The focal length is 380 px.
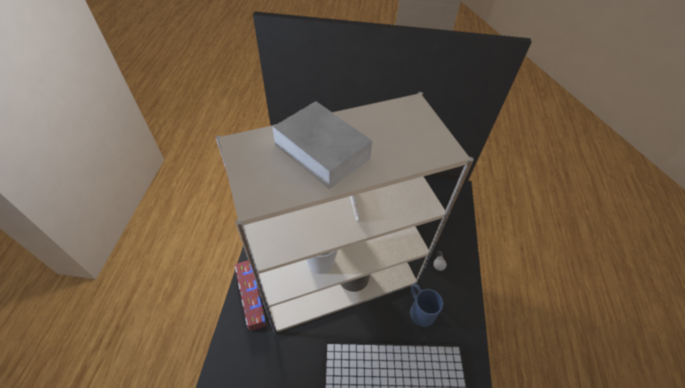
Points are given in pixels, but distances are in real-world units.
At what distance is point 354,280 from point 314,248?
29.6cm

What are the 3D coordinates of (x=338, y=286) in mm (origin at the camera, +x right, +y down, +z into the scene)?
(-10, 262, 1081)

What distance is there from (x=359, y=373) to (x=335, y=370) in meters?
0.060

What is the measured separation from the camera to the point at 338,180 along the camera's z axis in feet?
2.103

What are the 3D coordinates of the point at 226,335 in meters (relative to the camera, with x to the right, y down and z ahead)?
(-0.305, 0.371, 1.003)

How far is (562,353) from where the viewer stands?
1863mm

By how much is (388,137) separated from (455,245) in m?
0.607

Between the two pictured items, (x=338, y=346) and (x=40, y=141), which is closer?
(x=338, y=346)

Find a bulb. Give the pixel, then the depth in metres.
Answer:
(439, 262), 1.113 metres

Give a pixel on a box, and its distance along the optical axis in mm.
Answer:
(322, 144), 635 mm

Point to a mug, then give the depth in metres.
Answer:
(426, 304), 1.066 metres

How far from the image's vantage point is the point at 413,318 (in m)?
1.033

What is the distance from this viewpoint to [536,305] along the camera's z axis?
200.8cm

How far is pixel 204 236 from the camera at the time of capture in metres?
2.203

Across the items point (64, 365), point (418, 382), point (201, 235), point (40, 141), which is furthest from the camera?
point (201, 235)

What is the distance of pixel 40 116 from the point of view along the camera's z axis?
1.562 metres

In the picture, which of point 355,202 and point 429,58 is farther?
point 429,58

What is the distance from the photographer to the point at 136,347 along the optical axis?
181.9 centimetres

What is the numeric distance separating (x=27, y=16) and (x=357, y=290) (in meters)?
1.607

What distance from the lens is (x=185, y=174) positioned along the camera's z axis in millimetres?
2483
